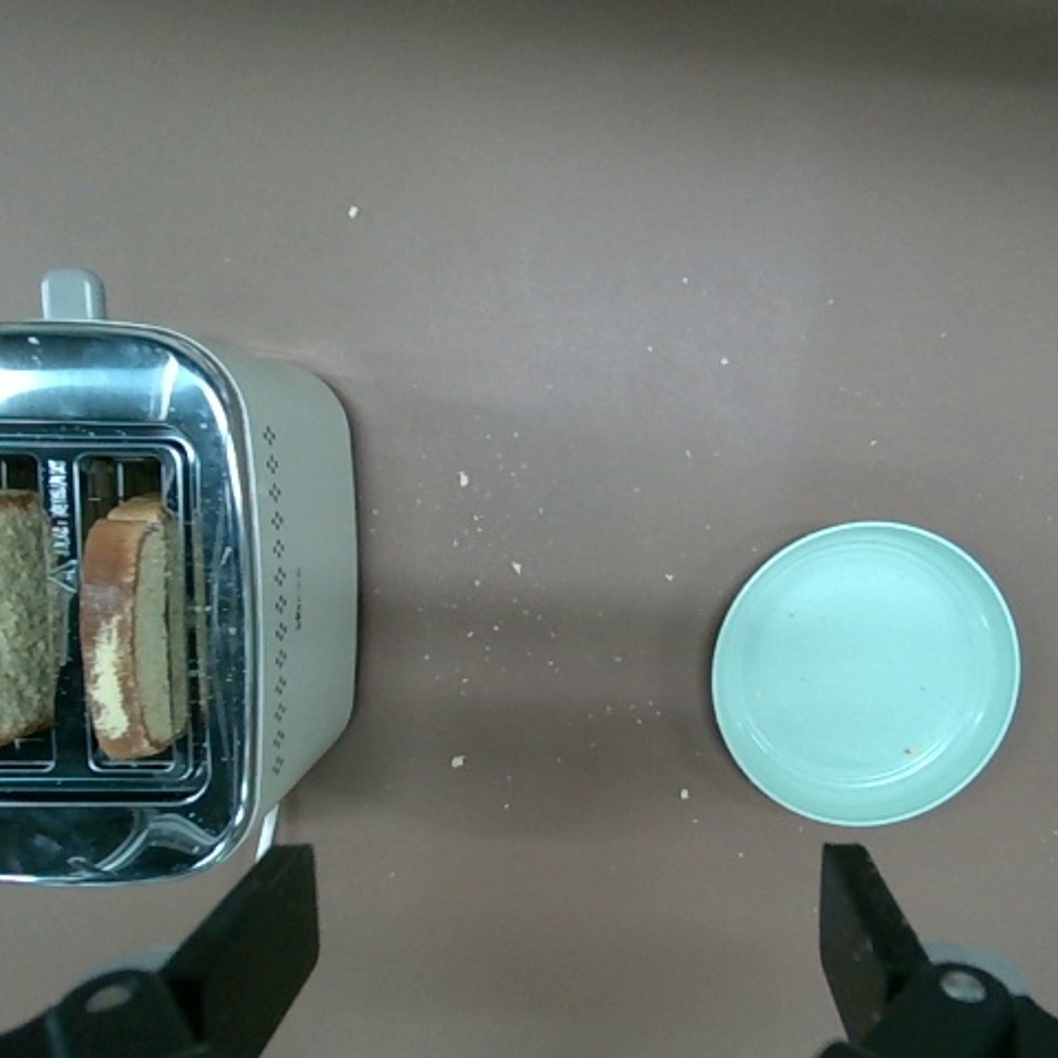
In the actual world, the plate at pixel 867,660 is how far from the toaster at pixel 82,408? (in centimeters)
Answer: I'd say 45 centimetres.
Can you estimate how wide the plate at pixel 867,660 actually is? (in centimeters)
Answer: About 20 centimetres across.
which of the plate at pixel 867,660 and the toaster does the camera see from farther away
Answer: The plate is deeper.
